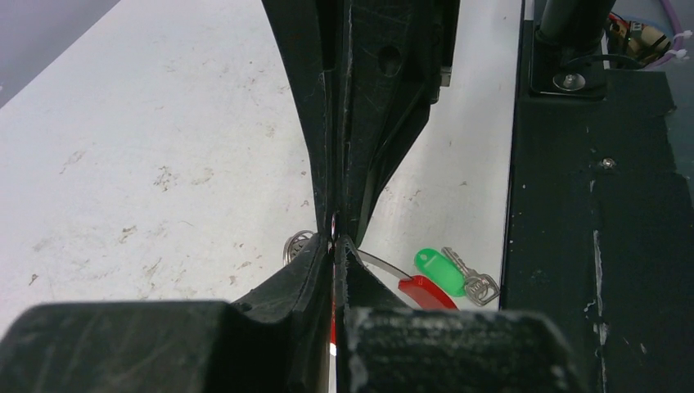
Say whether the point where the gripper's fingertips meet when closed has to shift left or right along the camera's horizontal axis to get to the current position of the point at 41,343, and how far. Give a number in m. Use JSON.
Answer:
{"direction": "left", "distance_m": 0.022}

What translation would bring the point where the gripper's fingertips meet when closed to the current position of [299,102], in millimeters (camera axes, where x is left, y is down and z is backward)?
(12, -54, 15)

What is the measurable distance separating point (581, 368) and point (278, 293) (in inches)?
9.66

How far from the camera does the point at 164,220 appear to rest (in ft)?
1.167

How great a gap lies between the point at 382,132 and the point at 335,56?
32 mm

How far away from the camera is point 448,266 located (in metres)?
0.282

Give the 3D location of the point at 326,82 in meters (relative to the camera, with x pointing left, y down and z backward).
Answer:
(0.006, -0.042, -0.127)

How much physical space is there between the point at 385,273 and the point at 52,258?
0.331 m

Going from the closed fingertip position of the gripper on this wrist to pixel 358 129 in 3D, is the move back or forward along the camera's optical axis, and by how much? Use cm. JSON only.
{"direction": "back", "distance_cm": 2.0}

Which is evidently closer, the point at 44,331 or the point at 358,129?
the point at 44,331

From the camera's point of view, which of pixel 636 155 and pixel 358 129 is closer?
pixel 358 129

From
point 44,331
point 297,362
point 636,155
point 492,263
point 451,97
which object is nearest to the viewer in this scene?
point 44,331

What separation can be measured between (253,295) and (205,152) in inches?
13.91

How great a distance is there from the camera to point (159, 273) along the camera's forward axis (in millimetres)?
322

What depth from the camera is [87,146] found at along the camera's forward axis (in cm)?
43.9

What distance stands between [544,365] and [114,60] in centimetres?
67.7

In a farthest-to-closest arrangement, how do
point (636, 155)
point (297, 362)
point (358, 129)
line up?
1. point (636, 155)
2. point (358, 129)
3. point (297, 362)

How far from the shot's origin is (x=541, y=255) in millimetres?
279

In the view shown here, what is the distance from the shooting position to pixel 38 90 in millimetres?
528

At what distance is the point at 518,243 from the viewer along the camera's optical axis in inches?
11.30

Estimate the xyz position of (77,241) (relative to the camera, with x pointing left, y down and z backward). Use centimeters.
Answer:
(27.4, 4.1, -35.8)

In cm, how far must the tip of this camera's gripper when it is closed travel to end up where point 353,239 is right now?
0.9

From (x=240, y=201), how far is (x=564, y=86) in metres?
0.353

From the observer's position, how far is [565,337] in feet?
0.801

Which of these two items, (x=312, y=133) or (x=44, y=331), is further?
(x=312, y=133)

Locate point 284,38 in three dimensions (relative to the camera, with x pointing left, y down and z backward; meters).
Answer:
(0.021, -0.056, -0.122)

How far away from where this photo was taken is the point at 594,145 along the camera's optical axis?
32.6cm
